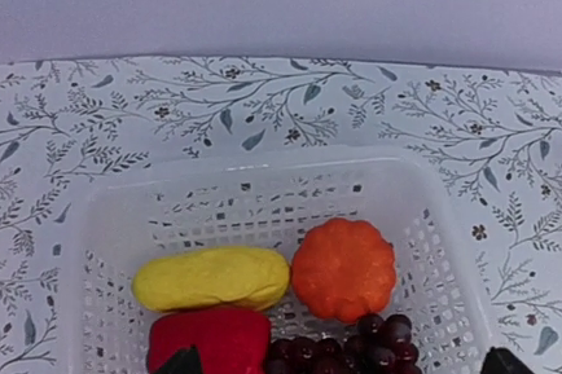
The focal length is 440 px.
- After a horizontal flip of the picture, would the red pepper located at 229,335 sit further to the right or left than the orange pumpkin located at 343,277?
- right
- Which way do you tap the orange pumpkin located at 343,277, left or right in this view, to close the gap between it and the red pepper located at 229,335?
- left
